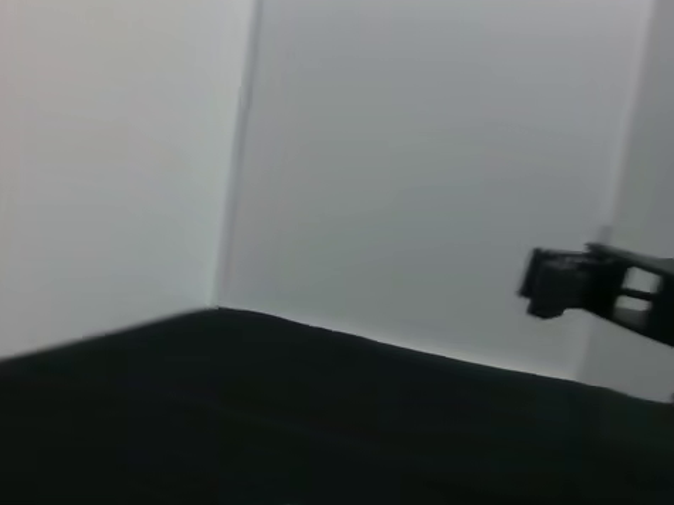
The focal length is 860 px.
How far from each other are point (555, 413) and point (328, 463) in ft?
0.86

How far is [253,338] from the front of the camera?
32.58 inches

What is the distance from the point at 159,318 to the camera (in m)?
0.85

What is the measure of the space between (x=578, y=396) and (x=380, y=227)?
257 mm

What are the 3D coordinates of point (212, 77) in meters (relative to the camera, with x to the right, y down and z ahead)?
(-0.125, -0.175, 0.864)

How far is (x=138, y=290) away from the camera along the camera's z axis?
0.81 meters

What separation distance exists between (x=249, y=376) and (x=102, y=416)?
16.2 centimetres

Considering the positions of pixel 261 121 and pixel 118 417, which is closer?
pixel 118 417

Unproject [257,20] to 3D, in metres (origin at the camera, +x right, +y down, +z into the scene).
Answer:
(-0.084, -0.245, 0.918)

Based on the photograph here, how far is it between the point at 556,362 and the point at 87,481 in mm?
541

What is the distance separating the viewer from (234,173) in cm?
93.7

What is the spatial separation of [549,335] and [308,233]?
0.876 ft

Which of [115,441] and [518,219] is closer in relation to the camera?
[115,441]

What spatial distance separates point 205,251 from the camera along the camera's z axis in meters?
0.91

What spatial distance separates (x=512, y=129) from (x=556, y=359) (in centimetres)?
22.9

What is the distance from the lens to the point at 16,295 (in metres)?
0.65

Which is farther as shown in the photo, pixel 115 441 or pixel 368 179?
pixel 368 179

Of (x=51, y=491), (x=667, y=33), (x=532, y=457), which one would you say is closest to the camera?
(x=51, y=491)

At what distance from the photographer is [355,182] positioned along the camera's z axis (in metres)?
0.90

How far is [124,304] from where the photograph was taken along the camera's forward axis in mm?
787

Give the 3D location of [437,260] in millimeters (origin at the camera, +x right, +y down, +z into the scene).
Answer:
(102, 8, 883)

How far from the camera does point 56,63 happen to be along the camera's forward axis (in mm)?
652

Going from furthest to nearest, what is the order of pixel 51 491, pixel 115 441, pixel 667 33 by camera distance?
pixel 667 33 > pixel 115 441 > pixel 51 491
